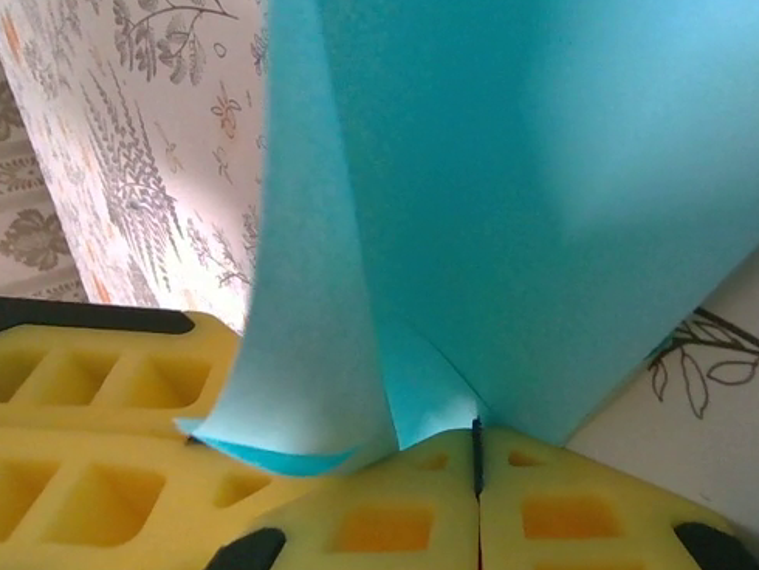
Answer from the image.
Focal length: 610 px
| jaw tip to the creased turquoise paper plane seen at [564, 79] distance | 0.061 m |
